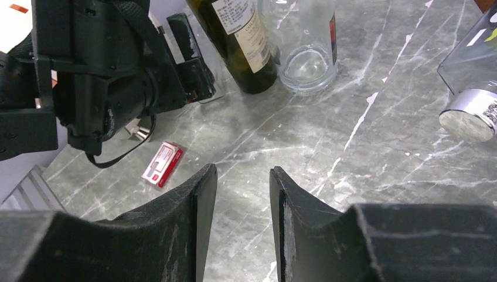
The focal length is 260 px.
(1) For the silver cap near column 468, row 117 to be deleted by the crop, which half of the frame should be trimmed off, left or right?
Solution: Right.
(2) Which way should a wrist camera swing, left or right, to re-center its view from the silver cap near column 468, row 117 to the wine bottle near column 228, row 17?
Solution: Left.
(3) Viewed upside down, would the wine bottle near column 228, row 17 look lower in the photo than the silver cap near column 468, row 117?
Solution: Yes.
(4) Pulled directly away from the camera, would the wine bottle near column 228, row 17 lead the way ahead of the silver cap near column 468, row 117?
Solution: Yes.
